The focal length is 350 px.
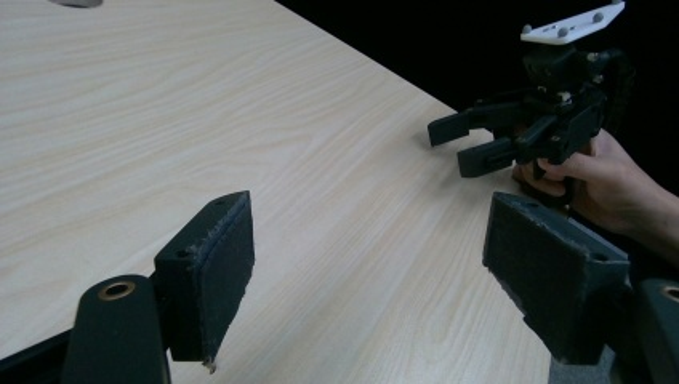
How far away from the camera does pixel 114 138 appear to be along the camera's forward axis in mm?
234

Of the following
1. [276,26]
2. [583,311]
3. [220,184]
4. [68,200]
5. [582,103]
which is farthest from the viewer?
[276,26]

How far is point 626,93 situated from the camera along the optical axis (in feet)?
0.900

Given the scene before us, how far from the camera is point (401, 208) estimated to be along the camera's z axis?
0.919 ft

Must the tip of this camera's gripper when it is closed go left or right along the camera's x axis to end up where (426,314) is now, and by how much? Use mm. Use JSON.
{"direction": "right", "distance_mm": 45}

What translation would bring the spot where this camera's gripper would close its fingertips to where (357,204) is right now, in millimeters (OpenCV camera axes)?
(4, 2, 154)

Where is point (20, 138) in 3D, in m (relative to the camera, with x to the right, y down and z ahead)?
(-0.196, -0.033, 0.211)

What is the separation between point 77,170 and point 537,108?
1.134 feet

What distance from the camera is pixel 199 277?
0.219 ft

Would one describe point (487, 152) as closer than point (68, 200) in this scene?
No

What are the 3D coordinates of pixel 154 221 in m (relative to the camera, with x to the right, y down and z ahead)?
(-0.108, 0.017, 0.202)

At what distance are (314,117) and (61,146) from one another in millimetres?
193

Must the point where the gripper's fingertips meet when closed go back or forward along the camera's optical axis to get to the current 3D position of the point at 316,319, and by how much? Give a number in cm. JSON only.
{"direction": "forward", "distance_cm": 7.9}

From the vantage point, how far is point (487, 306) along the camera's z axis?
0.780 ft

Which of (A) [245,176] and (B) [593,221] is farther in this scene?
(B) [593,221]

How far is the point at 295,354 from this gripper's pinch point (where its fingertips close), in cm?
10.3

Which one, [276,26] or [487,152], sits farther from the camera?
[276,26]

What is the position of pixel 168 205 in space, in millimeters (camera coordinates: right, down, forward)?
(-105, 8, 213)

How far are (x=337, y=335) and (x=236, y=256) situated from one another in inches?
4.91

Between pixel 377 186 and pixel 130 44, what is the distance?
0.259 m

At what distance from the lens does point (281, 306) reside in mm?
192

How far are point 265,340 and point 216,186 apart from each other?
0.108 metres

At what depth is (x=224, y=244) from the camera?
78 mm

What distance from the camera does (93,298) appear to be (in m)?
0.061

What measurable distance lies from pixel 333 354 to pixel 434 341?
0.211 ft

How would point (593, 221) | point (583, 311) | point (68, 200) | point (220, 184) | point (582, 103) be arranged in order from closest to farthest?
point (583, 311) → point (68, 200) → point (220, 184) → point (582, 103) → point (593, 221)

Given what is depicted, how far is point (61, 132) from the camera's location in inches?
8.84
